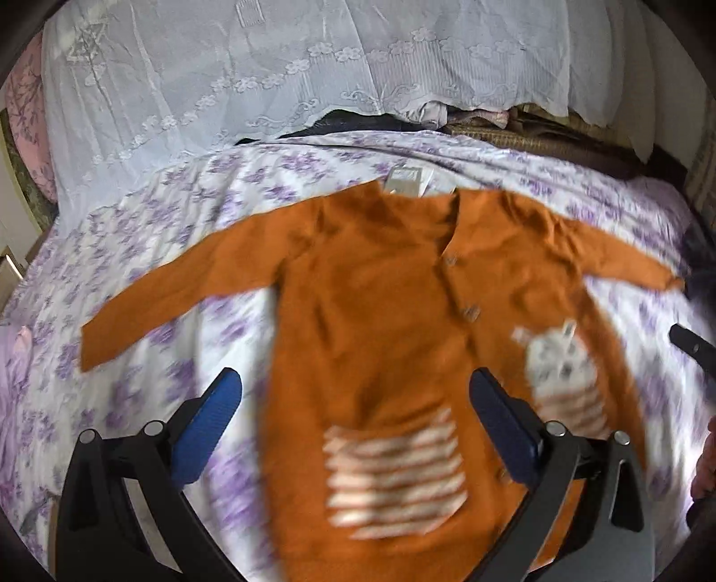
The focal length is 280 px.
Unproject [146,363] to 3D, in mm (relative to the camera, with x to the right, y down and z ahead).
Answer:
(-187, 62, 188)

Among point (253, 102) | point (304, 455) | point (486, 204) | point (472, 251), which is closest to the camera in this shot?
point (304, 455)

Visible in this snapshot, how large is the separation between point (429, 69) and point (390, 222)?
0.429 meters

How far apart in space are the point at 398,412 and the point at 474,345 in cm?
7.7

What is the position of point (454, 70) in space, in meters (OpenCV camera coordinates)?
(0.208, -0.471, 0.403)

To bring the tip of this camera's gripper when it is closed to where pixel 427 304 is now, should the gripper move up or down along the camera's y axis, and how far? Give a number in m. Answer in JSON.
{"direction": "up", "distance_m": 0.027}

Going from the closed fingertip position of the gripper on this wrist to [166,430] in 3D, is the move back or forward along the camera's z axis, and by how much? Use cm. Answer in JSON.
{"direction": "back", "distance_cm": 6.9}

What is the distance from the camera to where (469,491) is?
12.4cm

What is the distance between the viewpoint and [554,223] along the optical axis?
0.279 m

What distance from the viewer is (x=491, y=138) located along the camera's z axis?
1.621ft

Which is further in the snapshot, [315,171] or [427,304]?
[315,171]

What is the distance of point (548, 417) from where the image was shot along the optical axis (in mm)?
146

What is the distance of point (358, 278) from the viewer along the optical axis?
0.246 m

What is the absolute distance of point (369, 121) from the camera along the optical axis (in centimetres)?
53.9

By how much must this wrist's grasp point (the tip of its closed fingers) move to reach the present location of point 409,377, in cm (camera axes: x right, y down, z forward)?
(3.8, 2.2, 5.2)

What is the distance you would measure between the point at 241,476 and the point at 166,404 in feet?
0.268

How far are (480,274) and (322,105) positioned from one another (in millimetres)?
520

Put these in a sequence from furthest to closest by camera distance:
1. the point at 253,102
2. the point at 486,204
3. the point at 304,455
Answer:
the point at 253,102, the point at 486,204, the point at 304,455

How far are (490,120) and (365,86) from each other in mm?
294

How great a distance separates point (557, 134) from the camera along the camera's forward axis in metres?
0.457

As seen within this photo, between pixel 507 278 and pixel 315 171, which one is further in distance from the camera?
pixel 315 171

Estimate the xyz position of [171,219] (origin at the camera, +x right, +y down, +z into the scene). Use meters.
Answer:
(-0.298, -0.122, 0.361)

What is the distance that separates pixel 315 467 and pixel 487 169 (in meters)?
0.442

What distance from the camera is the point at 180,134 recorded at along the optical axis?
49.4 cm

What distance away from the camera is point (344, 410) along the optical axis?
0.171 meters

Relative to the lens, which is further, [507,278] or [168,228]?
[168,228]

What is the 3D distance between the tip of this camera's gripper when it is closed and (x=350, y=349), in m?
0.072
